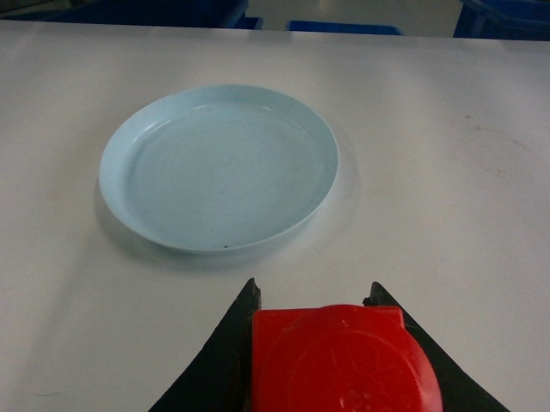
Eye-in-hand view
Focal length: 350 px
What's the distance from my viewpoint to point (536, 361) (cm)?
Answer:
The depth of point (536, 361) is 19.8 centimetres.
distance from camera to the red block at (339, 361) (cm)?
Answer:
The red block at (339, 361) is at a depth of 6.0 centimetres.
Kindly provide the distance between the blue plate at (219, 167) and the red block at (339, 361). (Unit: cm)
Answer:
The actual distance between the blue plate at (219, 167) and the red block at (339, 361) is close to 24.0 centimetres.
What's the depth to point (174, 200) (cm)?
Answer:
Seen from the camera, point (174, 200) lies at a depth of 26.1 centimetres.
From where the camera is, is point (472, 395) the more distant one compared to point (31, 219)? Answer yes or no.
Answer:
No.
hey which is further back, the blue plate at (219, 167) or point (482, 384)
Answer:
Ranking the blue plate at (219, 167) and point (482, 384) by depth, the farther comes out as the blue plate at (219, 167).
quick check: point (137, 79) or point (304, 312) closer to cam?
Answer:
Between point (137, 79) and point (304, 312), the one closer to the camera is point (304, 312).
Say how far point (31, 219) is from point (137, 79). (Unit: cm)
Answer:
The segment joining point (31, 219) and point (137, 79) has a length of 19.3 centimetres.
